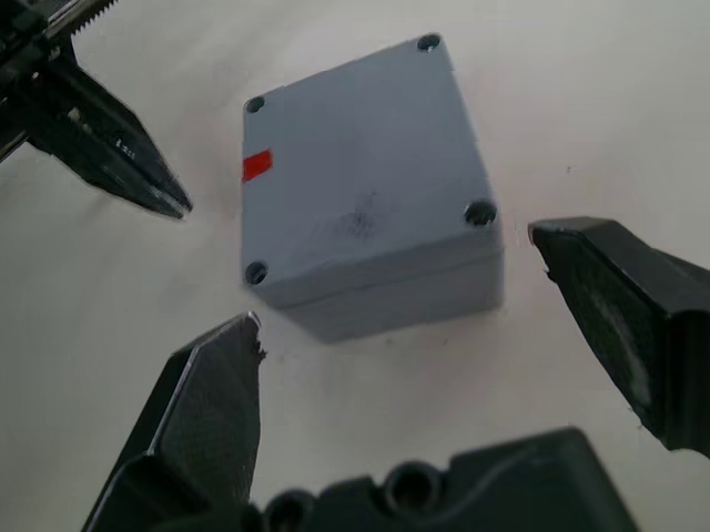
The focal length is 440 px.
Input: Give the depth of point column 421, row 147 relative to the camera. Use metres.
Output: Approximately 0.122 metres.
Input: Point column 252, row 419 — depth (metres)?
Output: Maybe 0.091 metres.
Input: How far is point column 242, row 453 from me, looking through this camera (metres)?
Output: That's 0.082 metres.
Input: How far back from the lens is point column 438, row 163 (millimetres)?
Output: 118 millimetres from the camera.
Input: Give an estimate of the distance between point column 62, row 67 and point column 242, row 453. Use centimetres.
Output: 16.1 centimetres
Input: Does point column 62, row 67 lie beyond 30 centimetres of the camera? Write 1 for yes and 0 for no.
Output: 0
